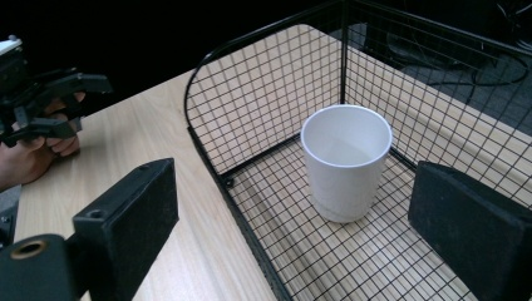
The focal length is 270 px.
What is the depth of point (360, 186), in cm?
22.2
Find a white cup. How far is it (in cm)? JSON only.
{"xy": [346, 132], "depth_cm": 26.5}
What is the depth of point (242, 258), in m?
0.283
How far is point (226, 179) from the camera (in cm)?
34.5
